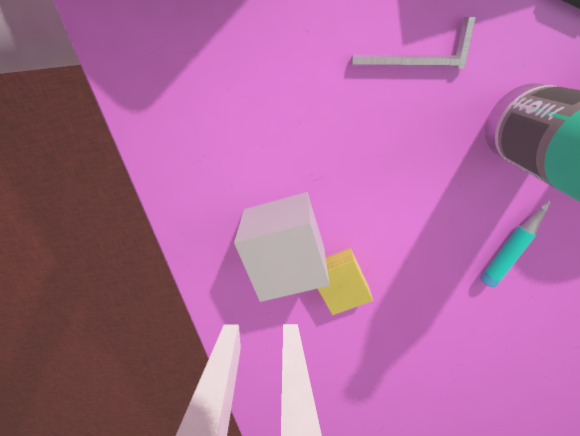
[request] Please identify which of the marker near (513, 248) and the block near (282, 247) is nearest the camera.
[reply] The block sits closer.
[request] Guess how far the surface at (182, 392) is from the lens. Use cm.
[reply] About 175.7 centimeters from the camera.
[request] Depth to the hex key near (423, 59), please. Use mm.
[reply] Roughly 238 millimeters.
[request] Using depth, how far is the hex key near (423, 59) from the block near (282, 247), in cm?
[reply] It's about 16.0 centimeters.
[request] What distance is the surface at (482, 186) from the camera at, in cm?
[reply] 28.5 centimeters from the camera.
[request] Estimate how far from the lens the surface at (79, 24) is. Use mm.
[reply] I'd estimate 237 millimeters.
